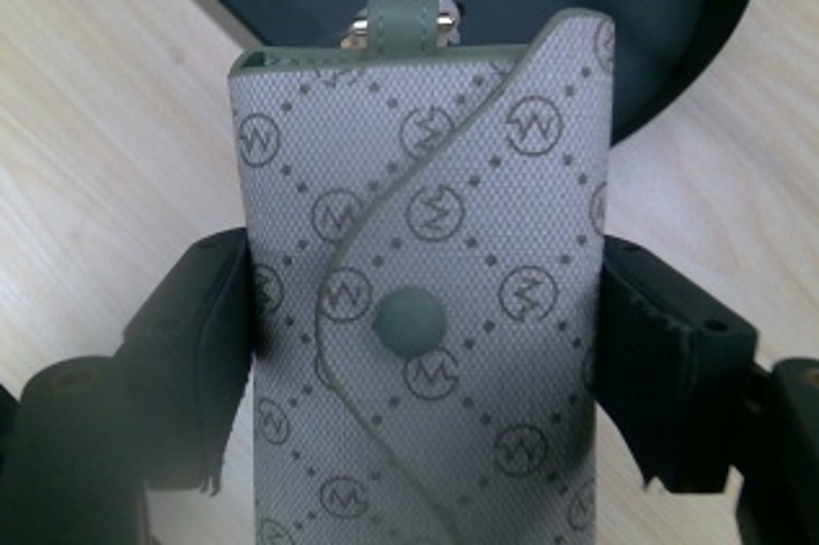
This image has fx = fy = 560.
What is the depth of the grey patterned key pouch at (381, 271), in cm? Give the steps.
True span: about 5.2 cm
Opposite edges: (254, 271), (598, 271)
Span in pixels = 598 - 254 = 344 px
Depth = focal length * true span / span in pixels = 560 * 5.2 / 344 = 8.5 cm
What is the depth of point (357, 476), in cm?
8.7
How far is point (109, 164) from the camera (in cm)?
22.1
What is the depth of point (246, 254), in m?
0.091
